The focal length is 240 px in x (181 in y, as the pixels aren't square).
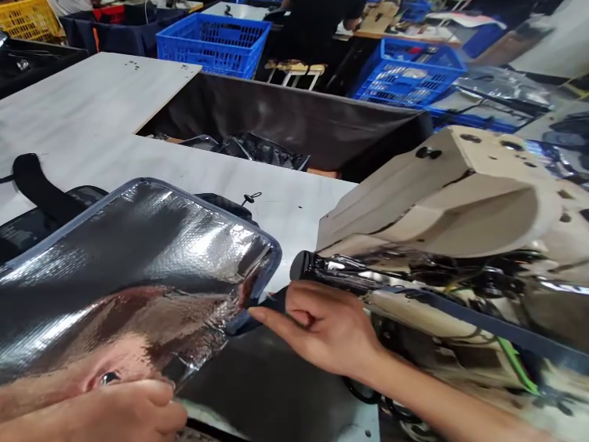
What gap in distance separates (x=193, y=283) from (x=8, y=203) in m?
0.535

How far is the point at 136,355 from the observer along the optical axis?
0.750 ft

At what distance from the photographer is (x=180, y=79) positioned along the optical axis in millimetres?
965

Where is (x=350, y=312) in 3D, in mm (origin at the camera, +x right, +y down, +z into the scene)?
(45, 114, 288)

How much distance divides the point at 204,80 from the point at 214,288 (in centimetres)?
136.8

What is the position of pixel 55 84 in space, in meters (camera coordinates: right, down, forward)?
(-0.983, -0.797, 0.687)

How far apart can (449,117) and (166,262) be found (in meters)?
2.612

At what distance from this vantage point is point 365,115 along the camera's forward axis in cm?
140.9

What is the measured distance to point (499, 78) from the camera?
91.95 inches

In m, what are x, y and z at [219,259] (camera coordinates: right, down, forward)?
(-0.087, 0.063, 0.291)

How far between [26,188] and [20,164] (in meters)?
0.123

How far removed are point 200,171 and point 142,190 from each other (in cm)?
35.4

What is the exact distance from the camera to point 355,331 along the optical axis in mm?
280

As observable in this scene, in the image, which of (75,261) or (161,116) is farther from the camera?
(161,116)

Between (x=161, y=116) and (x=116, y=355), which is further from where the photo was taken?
(x=161, y=116)

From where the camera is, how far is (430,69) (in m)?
1.918

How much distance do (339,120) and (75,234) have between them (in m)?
1.473

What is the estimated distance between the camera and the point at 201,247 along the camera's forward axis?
28.6cm

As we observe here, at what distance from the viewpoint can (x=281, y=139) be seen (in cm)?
152.4

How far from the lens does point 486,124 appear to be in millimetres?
2339
